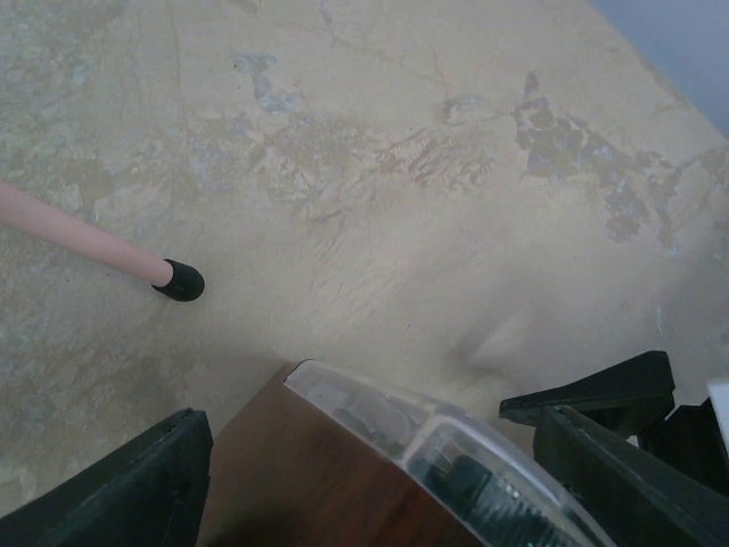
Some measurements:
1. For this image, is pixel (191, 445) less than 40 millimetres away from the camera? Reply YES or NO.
NO
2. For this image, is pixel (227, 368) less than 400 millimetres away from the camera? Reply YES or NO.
YES
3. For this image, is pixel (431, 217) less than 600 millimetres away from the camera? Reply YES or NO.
YES
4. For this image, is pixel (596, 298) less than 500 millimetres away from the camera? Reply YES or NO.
YES
